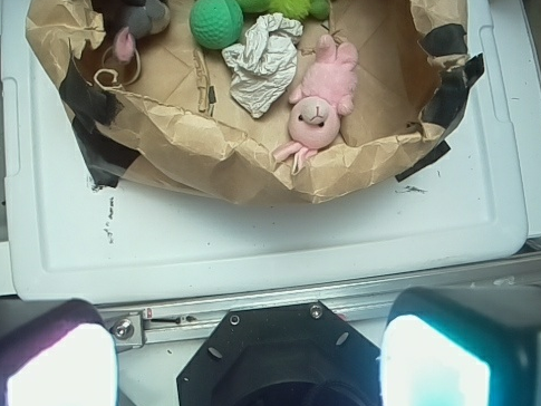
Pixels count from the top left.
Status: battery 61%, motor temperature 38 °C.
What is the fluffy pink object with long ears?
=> A plush bunny toy
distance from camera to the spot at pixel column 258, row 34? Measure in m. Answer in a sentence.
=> That's 0.247m.
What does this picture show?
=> A torn brown paper container patched with black tape sits on a white plastic surface, holding soft toys, a green ball and crumpled paper, with a gripper's glowing fingertips in front.
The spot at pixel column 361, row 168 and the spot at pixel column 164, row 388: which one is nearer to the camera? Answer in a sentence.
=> The closer one is the spot at pixel column 361, row 168.
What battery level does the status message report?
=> The battery level is 61%.
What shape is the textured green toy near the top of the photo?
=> It is round, like a ball.
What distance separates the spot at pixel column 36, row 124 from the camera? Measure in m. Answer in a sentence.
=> I'd say 0.267m.
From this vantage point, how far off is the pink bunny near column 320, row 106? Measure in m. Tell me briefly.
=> About 0.263m from the camera.
